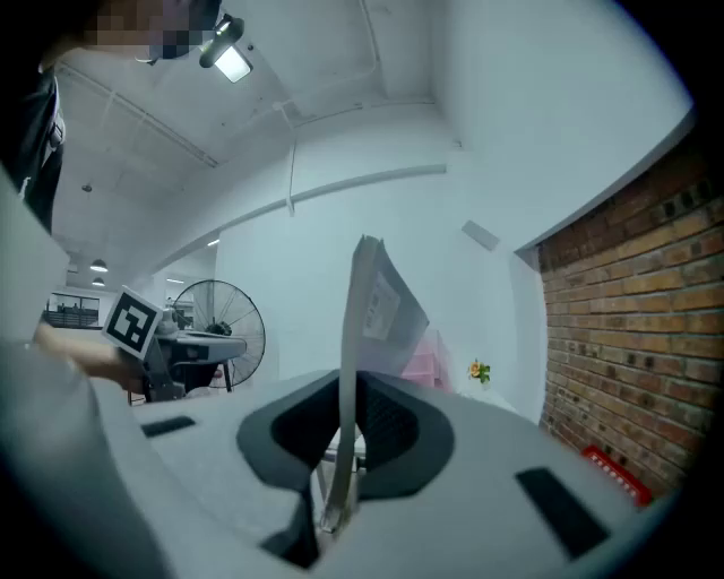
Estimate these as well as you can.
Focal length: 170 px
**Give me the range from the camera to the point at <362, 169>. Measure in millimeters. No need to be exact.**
About 1100 mm.

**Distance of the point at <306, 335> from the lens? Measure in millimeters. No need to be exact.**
1119 mm or so.

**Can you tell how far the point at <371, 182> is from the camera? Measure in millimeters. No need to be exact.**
The point at <371, 182> sits about 1134 mm away.

